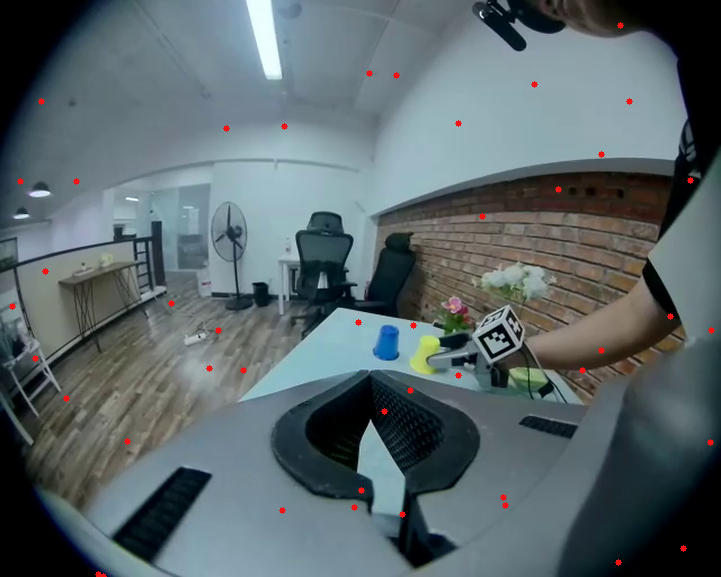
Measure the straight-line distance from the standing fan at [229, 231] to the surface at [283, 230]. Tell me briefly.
About 0.76 meters apart.

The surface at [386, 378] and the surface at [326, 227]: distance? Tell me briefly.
~1.52 meters

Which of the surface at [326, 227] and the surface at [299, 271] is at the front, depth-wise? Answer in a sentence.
The surface at [326, 227] is closest.

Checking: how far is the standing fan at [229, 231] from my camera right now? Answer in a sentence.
The depth is 1.86 meters.

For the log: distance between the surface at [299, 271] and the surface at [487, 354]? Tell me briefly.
Around 1.78 meters, point to point.

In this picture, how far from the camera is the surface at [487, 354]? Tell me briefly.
Looks like 0.26 meters.

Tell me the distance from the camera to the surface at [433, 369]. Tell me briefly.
0.38 meters.

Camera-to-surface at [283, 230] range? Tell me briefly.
Somewhere near 2.34 meters.

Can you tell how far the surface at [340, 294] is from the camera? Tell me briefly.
About 1.69 meters.

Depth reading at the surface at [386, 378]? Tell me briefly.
Approximately 0.10 meters.

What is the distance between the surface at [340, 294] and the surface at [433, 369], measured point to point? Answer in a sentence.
It's about 1.38 meters.

